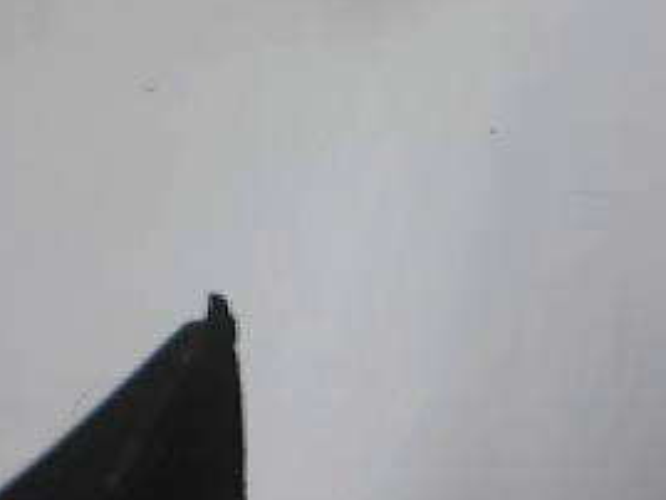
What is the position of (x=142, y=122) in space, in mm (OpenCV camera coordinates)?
(-63, -43, 413)

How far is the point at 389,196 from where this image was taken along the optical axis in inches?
15.46

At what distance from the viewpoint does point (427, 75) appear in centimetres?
41.5

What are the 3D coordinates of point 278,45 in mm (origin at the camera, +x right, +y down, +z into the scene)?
(-19, -71, 425)

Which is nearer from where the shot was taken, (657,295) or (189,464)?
(189,464)

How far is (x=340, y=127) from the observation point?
0.407 meters

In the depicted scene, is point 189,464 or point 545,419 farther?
point 545,419

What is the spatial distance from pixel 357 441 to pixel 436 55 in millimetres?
141

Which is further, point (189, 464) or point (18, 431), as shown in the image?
point (18, 431)

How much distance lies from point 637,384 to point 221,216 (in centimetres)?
14.0

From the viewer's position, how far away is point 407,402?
14.13 inches

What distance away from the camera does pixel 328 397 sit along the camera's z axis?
1.187 feet

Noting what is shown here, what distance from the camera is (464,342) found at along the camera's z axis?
1.202ft

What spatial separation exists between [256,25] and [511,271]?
0.130 metres

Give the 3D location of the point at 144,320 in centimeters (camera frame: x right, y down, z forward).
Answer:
(-5.5, 2.1, 37.8)

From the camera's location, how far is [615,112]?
0.403 m

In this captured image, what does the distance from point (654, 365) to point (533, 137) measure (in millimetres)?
88

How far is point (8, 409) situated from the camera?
0.367 metres

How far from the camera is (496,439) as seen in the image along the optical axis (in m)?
0.352

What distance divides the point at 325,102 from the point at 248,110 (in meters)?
0.026

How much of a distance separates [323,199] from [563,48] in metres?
0.103
